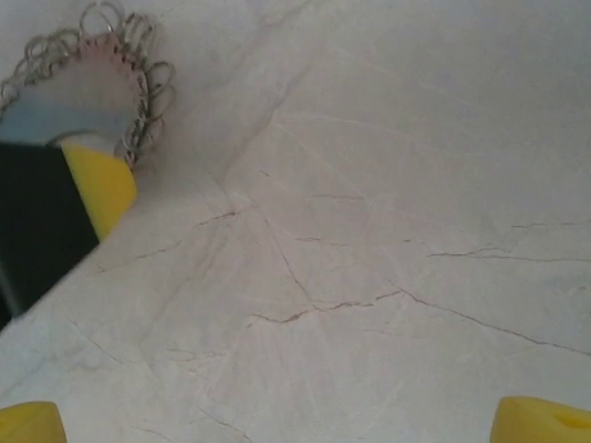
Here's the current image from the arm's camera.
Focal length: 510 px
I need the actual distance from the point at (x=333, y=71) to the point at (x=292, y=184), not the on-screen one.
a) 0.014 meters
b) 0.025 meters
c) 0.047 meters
c
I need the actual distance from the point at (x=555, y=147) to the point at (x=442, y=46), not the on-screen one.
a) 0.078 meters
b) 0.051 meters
b
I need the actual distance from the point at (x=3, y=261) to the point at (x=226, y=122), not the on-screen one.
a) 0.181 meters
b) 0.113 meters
b
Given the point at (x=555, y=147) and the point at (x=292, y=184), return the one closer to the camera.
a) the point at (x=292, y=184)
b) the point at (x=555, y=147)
b
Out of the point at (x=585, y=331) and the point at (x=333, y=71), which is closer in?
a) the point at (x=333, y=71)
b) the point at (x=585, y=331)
b
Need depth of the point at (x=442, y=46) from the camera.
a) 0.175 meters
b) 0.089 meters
a
